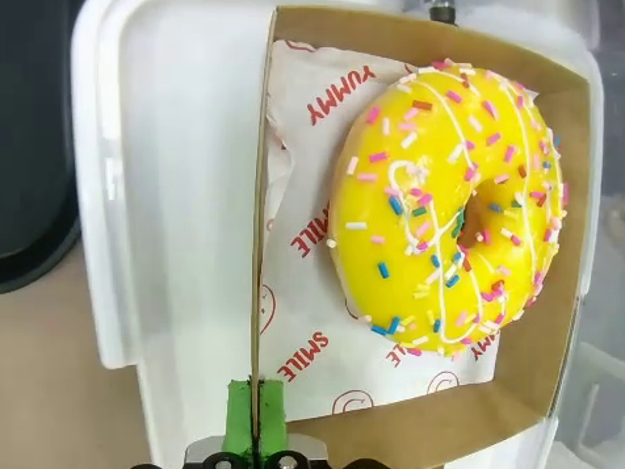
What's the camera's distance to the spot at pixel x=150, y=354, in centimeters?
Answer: 21.1cm.
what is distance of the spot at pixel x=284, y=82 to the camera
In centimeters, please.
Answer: 13.4cm.
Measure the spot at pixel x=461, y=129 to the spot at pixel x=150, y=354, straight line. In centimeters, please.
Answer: 17.0cm.
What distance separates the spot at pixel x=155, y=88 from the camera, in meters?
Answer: 0.194m.
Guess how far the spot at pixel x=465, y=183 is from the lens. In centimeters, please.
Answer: 12.3cm.
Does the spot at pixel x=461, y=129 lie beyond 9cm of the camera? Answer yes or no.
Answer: Yes.
